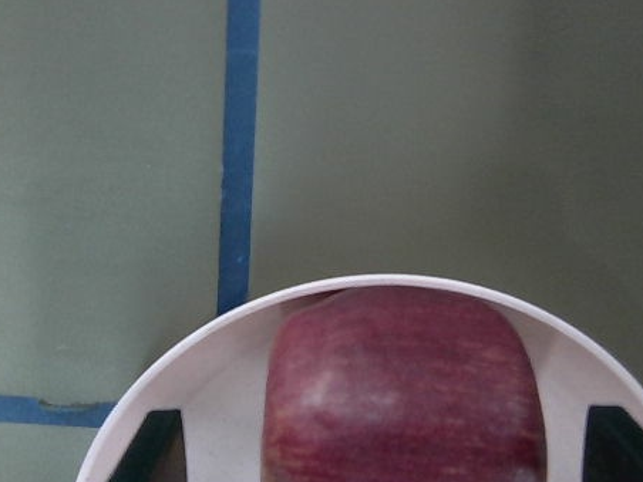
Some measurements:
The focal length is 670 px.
<question>For this image, determine the depth of the point at [273, 400].</question>
<answer>The depth is 0.153 m.</answer>
<question>From the camera's point of view, is the point at [316, 386] or the point at [427, 222] farther away?</question>
<answer>The point at [427, 222] is deeper.</answer>
<question>Estimate depth: the point at [623, 387].</question>
<answer>0.192 m.</answer>
<question>The point at [108, 105] — depth?</question>
<answer>Depth: 0.205 m.</answer>
<question>The point at [427, 222] and the point at [273, 400]: distance?</question>
<answer>roughly 0.084 m</answer>
<question>Quick sanity check: the point at [337, 36] more than 0.1 m out from the camera? (yes/no)</question>
<answer>Yes</answer>
<question>For this image, determine the depth of the point at [185, 91].</question>
<answer>Depth: 0.204 m.</answer>
